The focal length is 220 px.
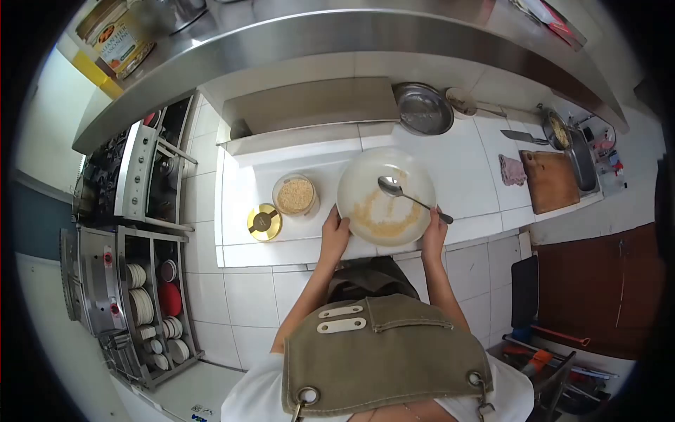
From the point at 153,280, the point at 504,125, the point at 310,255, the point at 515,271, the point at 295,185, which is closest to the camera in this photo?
the point at 295,185

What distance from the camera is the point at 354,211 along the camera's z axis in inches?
19.68

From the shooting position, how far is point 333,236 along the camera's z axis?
417 millimetres

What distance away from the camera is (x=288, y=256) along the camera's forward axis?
497 mm

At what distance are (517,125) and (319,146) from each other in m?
0.737

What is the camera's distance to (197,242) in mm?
1393

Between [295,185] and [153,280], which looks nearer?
[295,185]

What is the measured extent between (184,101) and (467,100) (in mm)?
2172

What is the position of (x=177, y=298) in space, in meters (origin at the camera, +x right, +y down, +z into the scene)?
(-1.201, 0.655, 1.128)

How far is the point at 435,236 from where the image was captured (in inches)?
16.42

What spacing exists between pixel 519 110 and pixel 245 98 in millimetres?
1015

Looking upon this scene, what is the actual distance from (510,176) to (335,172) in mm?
534

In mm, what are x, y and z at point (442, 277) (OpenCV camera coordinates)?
(208, 143, 398)

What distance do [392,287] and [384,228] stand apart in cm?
13.9

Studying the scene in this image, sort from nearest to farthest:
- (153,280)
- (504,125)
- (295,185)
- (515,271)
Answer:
(295,185) → (504,125) → (153,280) → (515,271)

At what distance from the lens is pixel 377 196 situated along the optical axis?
51.1 cm

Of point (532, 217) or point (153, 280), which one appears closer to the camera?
point (532, 217)

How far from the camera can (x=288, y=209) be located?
447 mm

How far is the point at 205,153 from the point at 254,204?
1440mm

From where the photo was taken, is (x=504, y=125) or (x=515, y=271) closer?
(x=504, y=125)

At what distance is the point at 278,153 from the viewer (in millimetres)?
535

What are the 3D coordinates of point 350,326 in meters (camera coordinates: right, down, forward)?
(0.010, 0.151, 0.247)

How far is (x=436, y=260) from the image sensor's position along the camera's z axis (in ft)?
1.357
